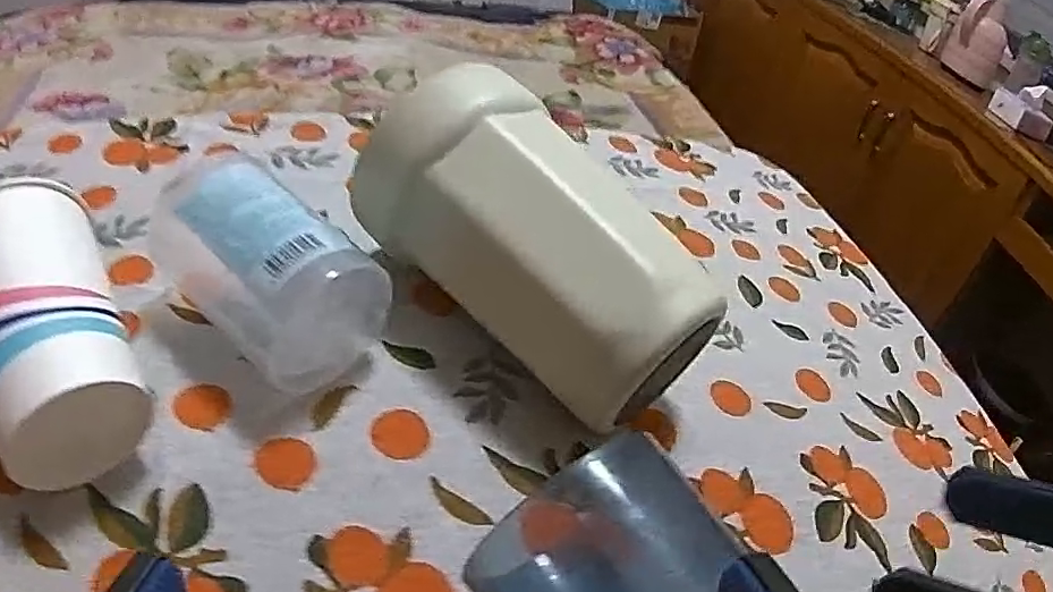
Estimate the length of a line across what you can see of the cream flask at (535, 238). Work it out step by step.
Real span ~ 7.4 cm
Edges: (465, 311), (605, 166)
Apparent span = sqrt((605 - 465)**2 + (311 - 166)**2) = 202 px
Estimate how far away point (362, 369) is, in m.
0.258
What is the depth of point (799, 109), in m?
1.498
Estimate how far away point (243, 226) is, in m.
0.220
